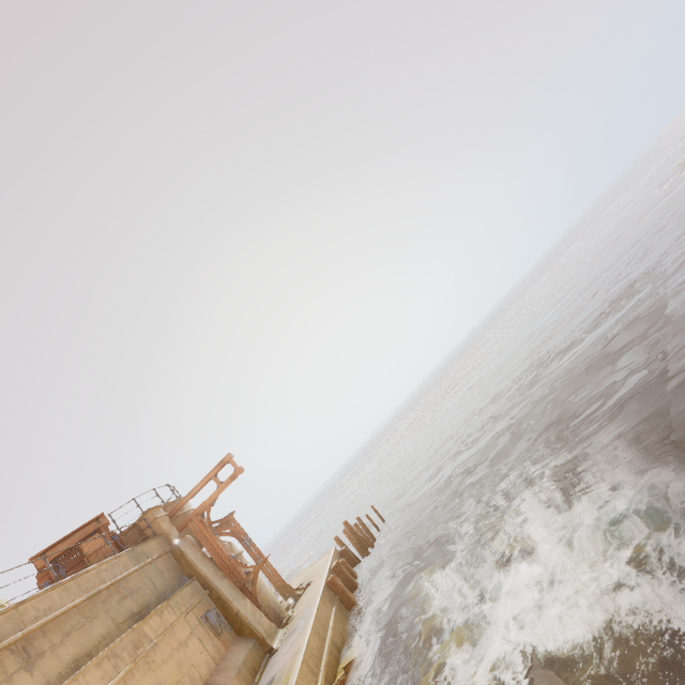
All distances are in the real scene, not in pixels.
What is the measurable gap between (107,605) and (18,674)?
8.68ft

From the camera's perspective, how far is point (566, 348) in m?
22.0

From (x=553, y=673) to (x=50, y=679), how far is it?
10065 millimetres

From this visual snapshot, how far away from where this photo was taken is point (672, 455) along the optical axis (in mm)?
7734

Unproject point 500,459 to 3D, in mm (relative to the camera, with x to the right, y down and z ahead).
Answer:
(7548, 5603, 16375)

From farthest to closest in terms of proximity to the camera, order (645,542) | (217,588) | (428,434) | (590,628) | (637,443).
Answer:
(428,434)
(217,588)
(637,443)
(645,542)
(590,628)

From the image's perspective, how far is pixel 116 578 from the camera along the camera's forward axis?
10.3 metres

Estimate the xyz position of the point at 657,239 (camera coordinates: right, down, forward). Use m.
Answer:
(22.92, -7.51, 24.91)

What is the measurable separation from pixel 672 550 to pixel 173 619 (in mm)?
12951

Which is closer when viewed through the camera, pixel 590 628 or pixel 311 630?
pixel 590 628

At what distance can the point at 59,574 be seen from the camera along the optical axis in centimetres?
1182

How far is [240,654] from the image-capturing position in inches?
445

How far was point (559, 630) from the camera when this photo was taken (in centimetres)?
598

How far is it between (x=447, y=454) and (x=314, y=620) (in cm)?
1731

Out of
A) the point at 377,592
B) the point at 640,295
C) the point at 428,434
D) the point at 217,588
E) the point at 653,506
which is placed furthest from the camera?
the point at 428,434

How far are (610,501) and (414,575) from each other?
30.2 ft

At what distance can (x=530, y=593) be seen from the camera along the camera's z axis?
711 centimetres

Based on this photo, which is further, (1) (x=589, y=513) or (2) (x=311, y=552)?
(2) (x=311, y=552)

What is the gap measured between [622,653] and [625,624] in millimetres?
456

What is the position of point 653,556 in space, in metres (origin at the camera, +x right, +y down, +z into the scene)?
(5.11, 3.51, 5.63)

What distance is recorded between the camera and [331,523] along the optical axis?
5344cm

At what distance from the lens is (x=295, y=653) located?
10.0 m

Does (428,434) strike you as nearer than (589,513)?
No
